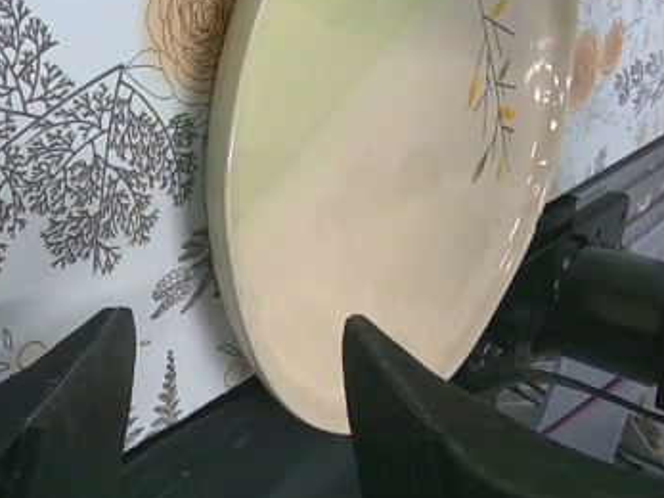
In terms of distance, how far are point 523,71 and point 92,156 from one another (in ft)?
0.691

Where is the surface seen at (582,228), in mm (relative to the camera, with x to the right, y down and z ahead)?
(137, -11, 432)

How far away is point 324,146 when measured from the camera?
0.227 meters

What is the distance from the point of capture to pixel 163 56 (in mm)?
170

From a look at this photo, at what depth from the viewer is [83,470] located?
0.337 feet

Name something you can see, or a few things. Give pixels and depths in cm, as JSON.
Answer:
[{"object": "plate", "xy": [408, 100], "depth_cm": 25.7}]

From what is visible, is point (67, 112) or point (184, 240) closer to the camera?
point (67, 112)

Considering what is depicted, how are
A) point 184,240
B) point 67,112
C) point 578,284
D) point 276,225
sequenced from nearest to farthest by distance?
point 67,112, point 184,240, point 276,225, point 578,284

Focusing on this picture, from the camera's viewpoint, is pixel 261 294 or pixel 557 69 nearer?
pixel 261 294

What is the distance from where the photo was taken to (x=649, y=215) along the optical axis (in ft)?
1.833

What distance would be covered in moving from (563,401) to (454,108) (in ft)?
0.923

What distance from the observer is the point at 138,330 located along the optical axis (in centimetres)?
18.6

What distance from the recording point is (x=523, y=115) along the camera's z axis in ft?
1.076

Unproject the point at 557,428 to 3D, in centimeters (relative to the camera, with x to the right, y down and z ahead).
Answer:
(13.5, 10.8, 47.5)

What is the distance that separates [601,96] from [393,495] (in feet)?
1.202

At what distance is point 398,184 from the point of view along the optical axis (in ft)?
0.873

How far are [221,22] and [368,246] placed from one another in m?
0.104

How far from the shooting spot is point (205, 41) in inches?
7.09
